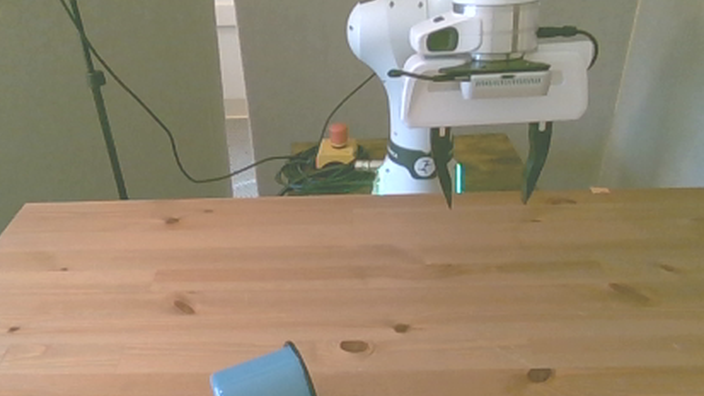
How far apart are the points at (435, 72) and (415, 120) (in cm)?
5.4
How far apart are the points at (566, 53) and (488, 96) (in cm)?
8.7
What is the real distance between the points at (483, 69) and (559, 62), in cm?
8.0
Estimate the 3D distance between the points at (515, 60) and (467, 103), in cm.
6.3
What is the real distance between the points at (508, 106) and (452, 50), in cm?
9.2
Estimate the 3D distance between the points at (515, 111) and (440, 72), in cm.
9.2
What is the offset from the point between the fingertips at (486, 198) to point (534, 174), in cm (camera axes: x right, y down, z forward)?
4.7, -2.5, -2.6
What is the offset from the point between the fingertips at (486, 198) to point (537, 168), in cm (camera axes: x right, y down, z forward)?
4.9, -3.2, -3.0
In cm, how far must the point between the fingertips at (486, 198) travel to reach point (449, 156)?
7.5
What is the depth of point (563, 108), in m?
0.71
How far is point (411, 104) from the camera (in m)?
0.71
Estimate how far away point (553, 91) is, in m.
0.70
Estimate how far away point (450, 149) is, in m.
0.74
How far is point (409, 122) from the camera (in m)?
0.72
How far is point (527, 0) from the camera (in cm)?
64.1
